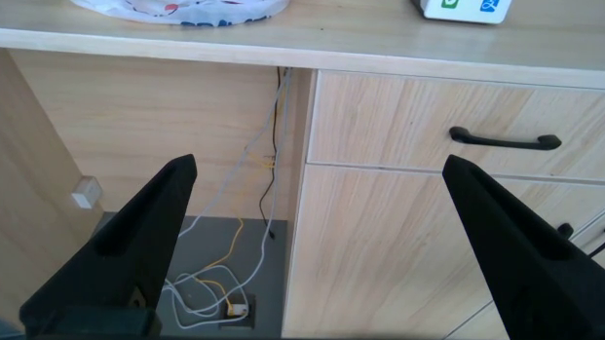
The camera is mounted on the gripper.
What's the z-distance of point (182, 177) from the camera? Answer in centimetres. roughly 11.9 cm
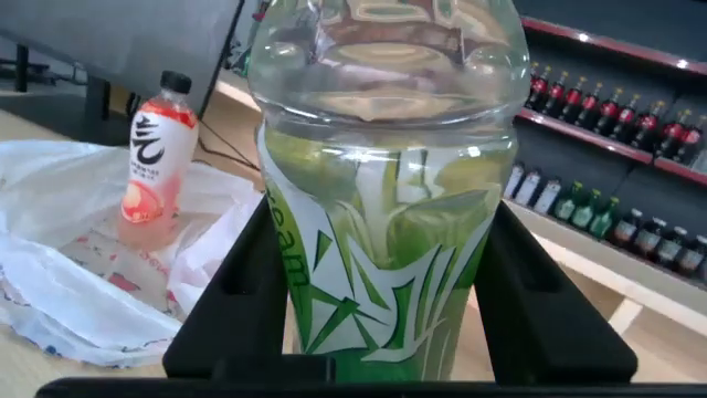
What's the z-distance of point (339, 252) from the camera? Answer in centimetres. roughly 8.3 cm
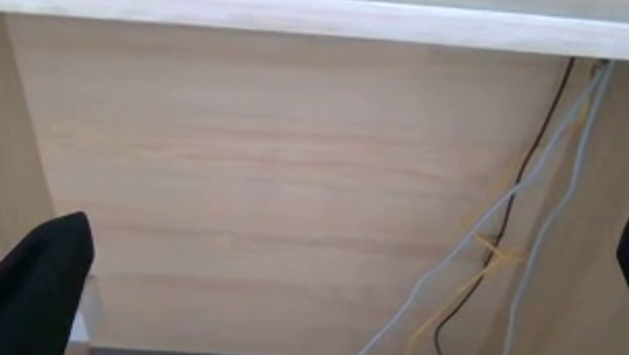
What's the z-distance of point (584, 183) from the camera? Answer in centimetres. roughly 91.7 cm
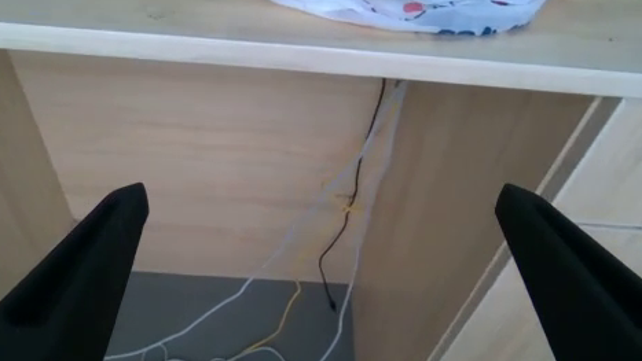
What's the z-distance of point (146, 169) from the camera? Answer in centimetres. roughly 102.3 cm
